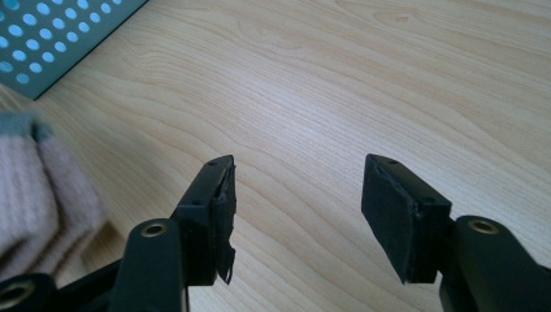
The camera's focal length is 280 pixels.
depth at the spot at pixel (x=109, y=252):
0.191m
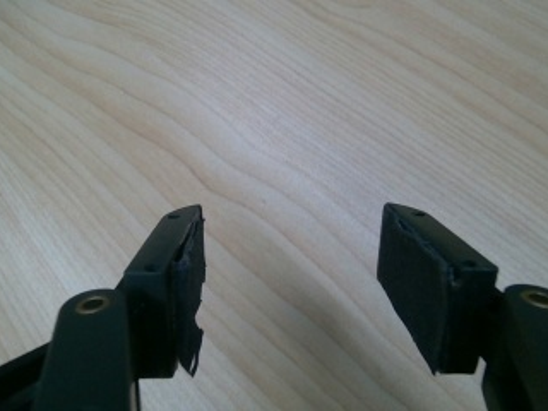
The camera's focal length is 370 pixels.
depth at the spot at pixel (x=471, y=214):
0.149m
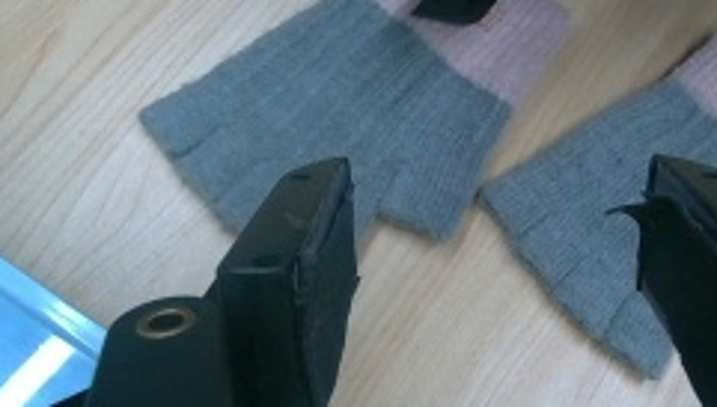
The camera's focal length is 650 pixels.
depth at the spot at pixel (x=584, y=393):
0.219m
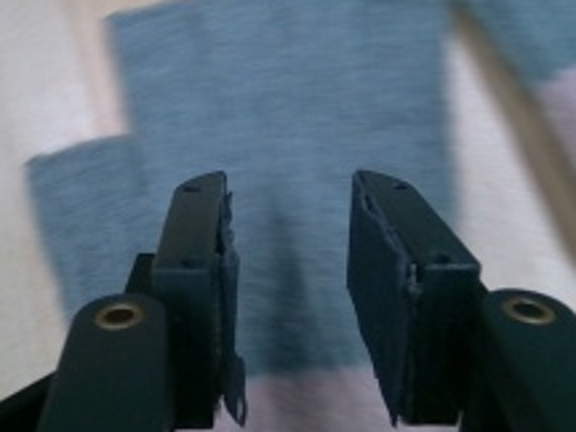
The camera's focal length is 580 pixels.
depth at the spot at pixel (x=358, y=300):
0.097m
